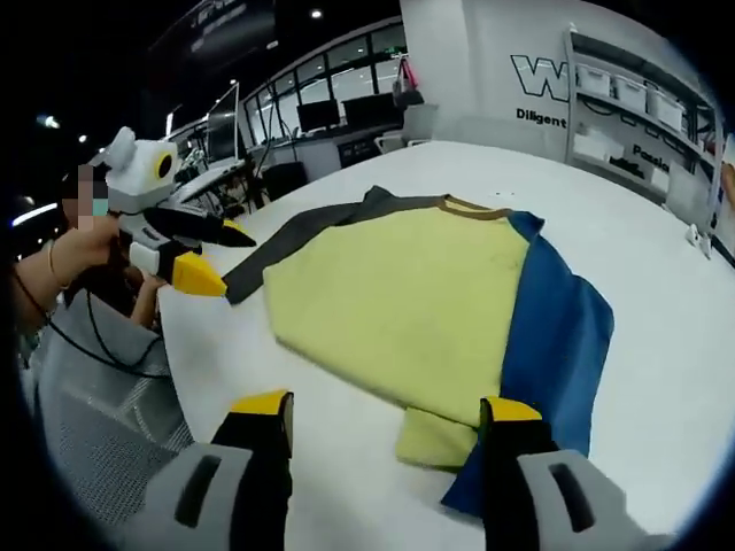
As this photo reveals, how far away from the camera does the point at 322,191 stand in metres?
0.544

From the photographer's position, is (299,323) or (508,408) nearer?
(508,408)

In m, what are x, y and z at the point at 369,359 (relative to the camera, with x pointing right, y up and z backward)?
(-0.011, -0.059, -0.190)

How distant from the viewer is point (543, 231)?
30.6 cm

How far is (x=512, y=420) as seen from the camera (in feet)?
0.245

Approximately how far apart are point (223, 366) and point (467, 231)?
1.132 feet

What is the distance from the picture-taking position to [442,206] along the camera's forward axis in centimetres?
38.2

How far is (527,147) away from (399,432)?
116.8 centimetres

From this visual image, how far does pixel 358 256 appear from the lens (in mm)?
300

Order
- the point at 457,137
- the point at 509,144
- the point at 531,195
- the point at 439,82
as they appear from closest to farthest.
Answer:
the point at 531,195 → the point at 509,144 → the point at 457,137 → the point at 439,82

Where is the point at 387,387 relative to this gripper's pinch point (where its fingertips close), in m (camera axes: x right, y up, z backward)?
(-0.007, -0.019, -0.041)

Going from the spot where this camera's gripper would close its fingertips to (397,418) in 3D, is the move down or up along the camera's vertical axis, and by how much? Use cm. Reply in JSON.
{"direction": "down", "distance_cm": 3.8}

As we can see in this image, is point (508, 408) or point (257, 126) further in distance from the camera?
point (257, 126)

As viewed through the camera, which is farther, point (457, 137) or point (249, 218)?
point (457, 137)

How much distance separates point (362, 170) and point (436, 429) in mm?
673

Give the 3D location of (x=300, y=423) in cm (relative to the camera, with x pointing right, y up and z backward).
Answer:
(-6.3, -10.4, -15.7)

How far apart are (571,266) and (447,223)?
18.8cm

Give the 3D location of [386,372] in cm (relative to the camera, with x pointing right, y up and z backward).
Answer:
(0.3, -6.6, -17.9)

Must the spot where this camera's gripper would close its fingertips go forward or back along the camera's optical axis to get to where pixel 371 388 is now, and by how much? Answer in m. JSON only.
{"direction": "forward", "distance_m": 0.045}

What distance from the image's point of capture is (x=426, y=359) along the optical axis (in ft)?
0.600

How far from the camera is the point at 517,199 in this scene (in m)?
0.399

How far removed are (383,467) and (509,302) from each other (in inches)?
7.24

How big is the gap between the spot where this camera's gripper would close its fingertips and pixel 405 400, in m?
0.041

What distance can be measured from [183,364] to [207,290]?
0.154m

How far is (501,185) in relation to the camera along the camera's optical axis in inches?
17.99

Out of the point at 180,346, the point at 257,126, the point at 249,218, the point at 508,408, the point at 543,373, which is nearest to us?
the point at 508,408

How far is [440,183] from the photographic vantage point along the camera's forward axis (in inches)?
19.22
